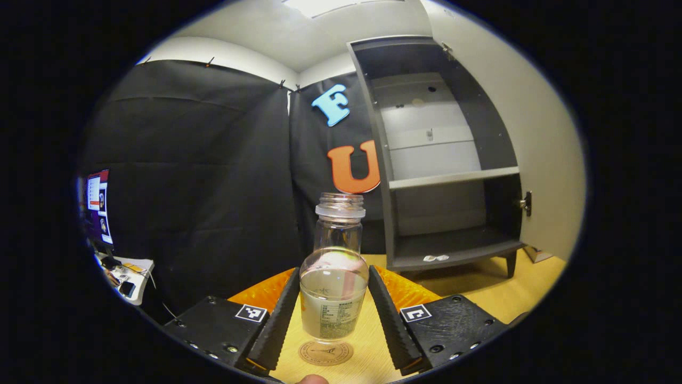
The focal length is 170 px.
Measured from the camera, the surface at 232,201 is 28.3 in away.
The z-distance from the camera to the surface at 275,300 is 3.2 in.
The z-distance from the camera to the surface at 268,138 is 36.6 in.
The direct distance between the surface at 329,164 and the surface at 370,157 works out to 9.9 in.
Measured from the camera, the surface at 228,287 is 23.4 in away.
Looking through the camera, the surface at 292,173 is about 41.1 in away.
